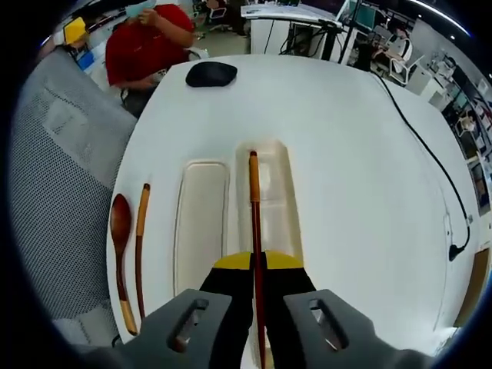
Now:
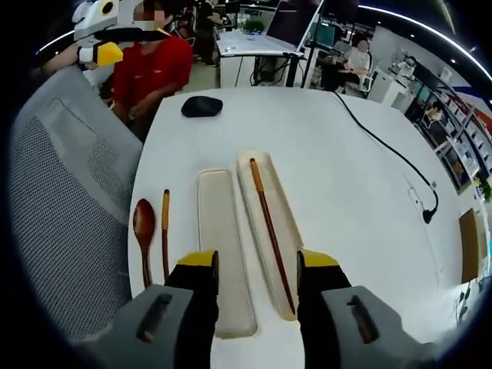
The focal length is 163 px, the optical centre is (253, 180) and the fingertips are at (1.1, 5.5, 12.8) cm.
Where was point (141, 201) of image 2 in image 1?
[118, 197]
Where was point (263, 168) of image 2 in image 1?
[272, 163]
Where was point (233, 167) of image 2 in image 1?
[233, 159]
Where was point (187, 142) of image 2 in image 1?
[184, 119]
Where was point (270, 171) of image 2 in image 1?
[281, 166]
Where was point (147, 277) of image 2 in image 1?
[119, 282]
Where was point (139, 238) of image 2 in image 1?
[114, 238]
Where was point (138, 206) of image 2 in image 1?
[115, 202]
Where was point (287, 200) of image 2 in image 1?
[296, 207]
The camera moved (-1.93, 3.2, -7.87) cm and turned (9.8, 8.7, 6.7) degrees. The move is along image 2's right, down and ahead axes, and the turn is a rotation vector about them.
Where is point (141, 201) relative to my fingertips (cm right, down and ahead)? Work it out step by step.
Match in image 1: (118, 197)
Lens distortion: too large to triangulate
Depth ≈ 19.5 cm
Right of the camera ≈ -16.3 cm
Down from the camera ≈ 3.2 cm
Offset = (right, down, depth) - fingertips = (-16.3, 3.2, 19.5) - (1.1, 5.5, 12.8) = (-17.4, -2.3, 6.7) cm
If I closed now, would that point be between the fingertips? no
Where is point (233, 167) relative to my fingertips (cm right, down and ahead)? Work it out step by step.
Match in image 1: (233, 159)
Lens distortion: small
Without the rotation = (233, 159) rotated by (-9.8, -8.7, -6.7) degrees = (207, 191)
Parallax in x = 207 - 233 = -26 px
Pixels from centre = 207 - 253 = -46 px
Depth = (focal length · move right - pixels from centre · move ahead) / parallax = (163 · (-1.93) - (-46) · (-7.87)) / (-26) = (-314.59 - 362.02) / (-26) = -676.61 / (-26) = 26.0 cm
Right of the camera = (x - centre x) · depth / focal length = (233 - 253) · 26.0 / 163 = -3.2 cm
Down from the camera = (y - centre y) · depth / focal length = (167 - 180) · 26.0 / 163 = -2.1 cm
Offset = (right, down, depth) - fingertips = (-3.2, -2.1, 26.0) - (1.1, 5.5, 12.8) = (-4.3, -7.6, 13.2) cm
If I closed now, would that point be between the fingertips? no
